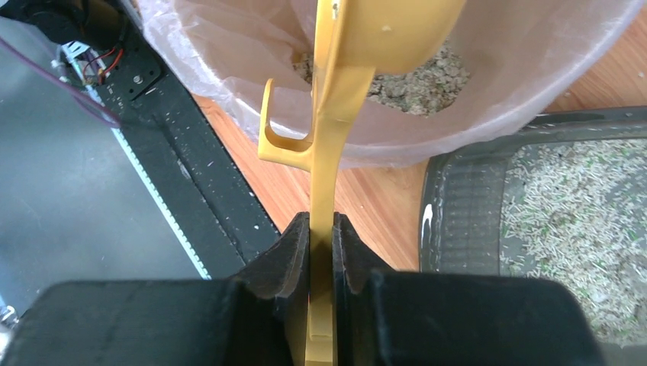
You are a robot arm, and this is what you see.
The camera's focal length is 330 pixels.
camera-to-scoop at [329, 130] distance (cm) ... 9.8
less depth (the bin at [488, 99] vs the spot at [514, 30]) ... bin at [488, 99]
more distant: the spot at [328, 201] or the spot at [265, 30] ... spot at [265, 30]
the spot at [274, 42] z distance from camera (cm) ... 26.9
